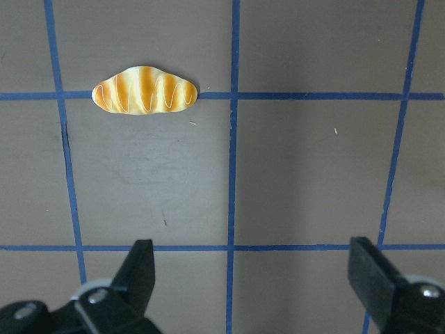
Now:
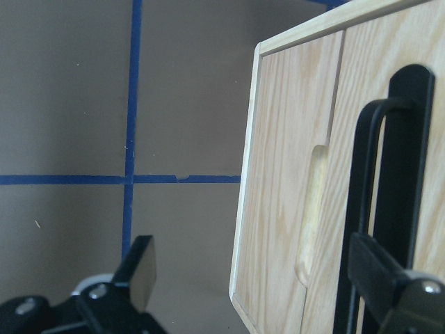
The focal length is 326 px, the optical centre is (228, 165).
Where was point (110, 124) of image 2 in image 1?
[397, 49]
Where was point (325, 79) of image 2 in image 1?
out of view
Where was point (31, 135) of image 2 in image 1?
[339, 61]
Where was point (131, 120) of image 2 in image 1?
[413, 45]
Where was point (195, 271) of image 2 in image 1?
out of view
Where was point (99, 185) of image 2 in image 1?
[382, 101]
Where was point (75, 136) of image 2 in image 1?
[369, 60]
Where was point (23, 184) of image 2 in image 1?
[329, 100]
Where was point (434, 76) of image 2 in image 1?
out of view
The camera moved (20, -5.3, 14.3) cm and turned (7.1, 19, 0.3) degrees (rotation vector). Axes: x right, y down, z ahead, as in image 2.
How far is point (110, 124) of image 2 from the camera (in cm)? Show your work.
Same point in image 1: (397, 49)
Lens distortion: small
Without the rotation = (397, 49) rotated by (-7.1, -19, -0.3) degrees = (272, 102)
Shift in x = 272 - 110 = 162 px
Pixels from centre = 272 - 228 = 44 px
Depth = (focal length * move right - pixels from centre * move ahead) / shift = (326 * 20 - 44 * 14.3) / 162 = (6520 - 629.2) / 162 = 5890.8 / 162 = 36.4 cm
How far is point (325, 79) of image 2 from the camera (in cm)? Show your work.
Same point in image 1: out of view, so can't triangulate
Depth: about 26.9 cm
